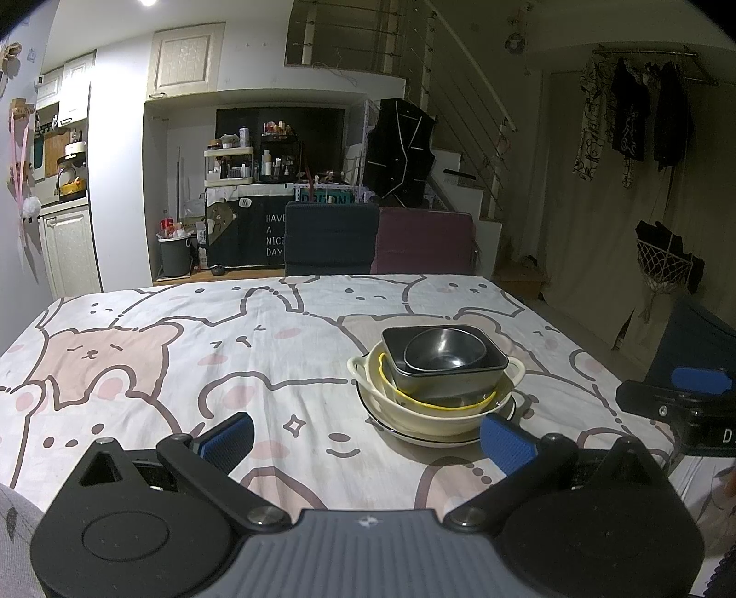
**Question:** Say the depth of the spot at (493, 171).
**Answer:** 8 feet

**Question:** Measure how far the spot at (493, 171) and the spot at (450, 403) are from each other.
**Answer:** 8 feet

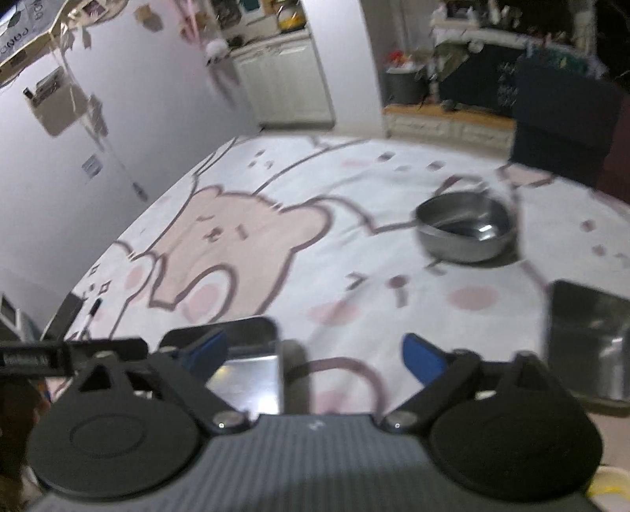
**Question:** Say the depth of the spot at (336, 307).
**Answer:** 1 foot

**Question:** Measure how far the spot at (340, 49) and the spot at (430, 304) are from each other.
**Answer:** 7 feet

